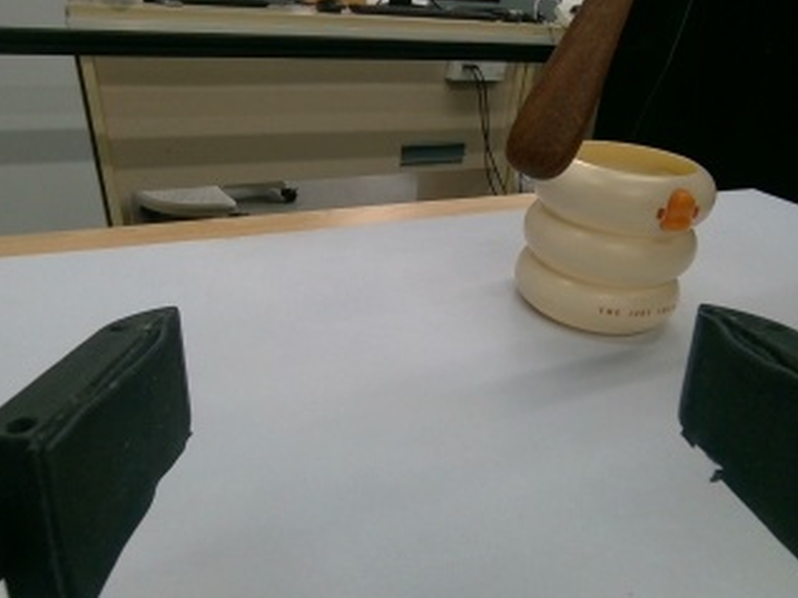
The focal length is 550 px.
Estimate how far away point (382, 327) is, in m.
0.329
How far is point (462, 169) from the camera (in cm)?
169.0
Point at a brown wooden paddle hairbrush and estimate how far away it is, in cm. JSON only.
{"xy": [555, 111], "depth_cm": 22.4}
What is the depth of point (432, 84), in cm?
151.1
